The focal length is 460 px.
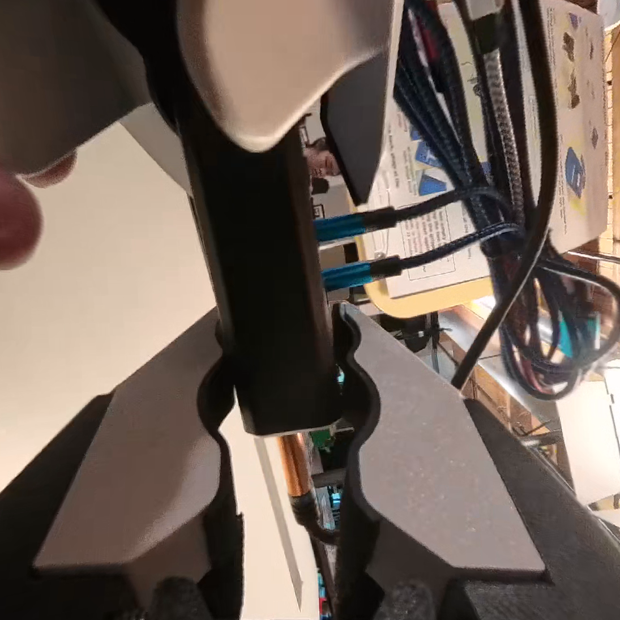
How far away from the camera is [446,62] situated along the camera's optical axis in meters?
0.128

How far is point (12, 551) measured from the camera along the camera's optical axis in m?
0.061

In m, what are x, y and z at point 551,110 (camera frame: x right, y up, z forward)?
(0.067, 0.055, 0.136)

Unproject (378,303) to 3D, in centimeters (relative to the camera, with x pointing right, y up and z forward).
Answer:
(7.7, 0.3, 52.8)

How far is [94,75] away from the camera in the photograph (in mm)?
90

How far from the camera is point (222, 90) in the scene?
69mm

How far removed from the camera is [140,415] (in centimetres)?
8.6

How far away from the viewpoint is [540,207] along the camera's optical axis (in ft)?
0.440

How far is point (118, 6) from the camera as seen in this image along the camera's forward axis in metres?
0.082

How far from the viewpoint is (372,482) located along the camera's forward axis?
0.075m

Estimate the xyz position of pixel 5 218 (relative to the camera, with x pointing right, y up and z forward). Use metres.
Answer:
(-0.053, 0.015, 0.079)

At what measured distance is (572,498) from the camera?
7.4 centimetres
